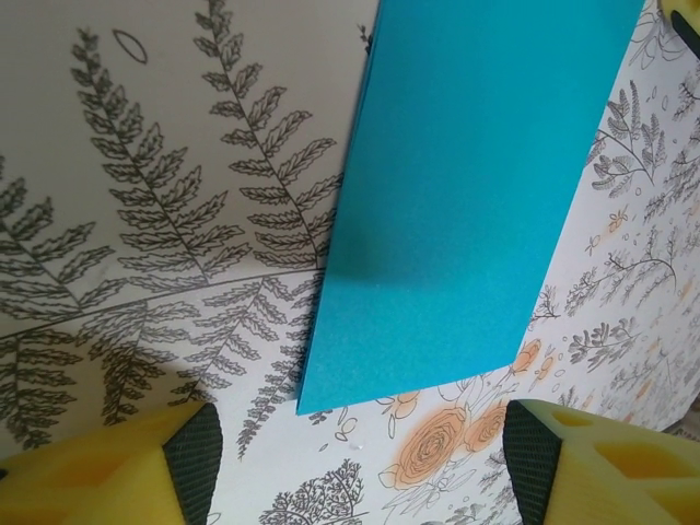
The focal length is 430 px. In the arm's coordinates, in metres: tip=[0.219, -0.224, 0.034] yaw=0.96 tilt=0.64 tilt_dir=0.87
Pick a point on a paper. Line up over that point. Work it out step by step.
Paper: pixel (470, 186)
Going straight down, the gripper lands at: (310, 364)
Error right in the image ≈ 0.053 m
Error up in the image ≈ 0.037 m
Image right, in the arm's axes = (cos(yaw), sin(yaw)) = (cos(0.96), sin(0.96)) = (0.574, 0.819)
Image up, in the arm's axes = (-sin(yaw), cos(yaw)) = (-0.819, 0.574)
Move = error right × image right + error up × image up = 0.053 × (0.574, 0.819) + 0.037 × (-0.819, 0.574) = (0.000, 0.065) m
New position = tip + move = (0.219, -0.224) + (0.000, 0.065) = (0.219, -0.159) m
Length of the move = √(0.000² + 0.065²) = 0.065 m
Lined up before the move (within 0.02 m)? 0.065 ≥ 0.02, so no
